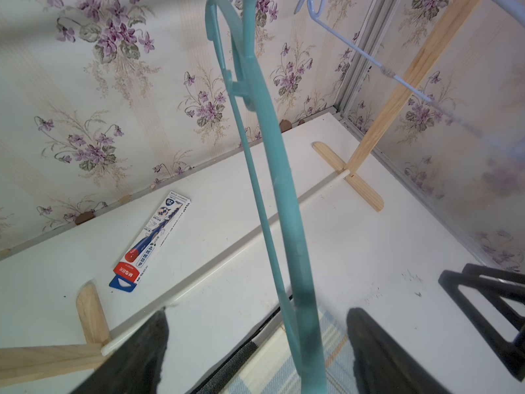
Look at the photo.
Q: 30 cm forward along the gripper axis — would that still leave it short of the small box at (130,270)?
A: no
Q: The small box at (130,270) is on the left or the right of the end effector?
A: Left.
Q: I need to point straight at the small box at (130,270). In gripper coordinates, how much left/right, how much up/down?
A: 23.9 cm to the left, 21.1 cm down.
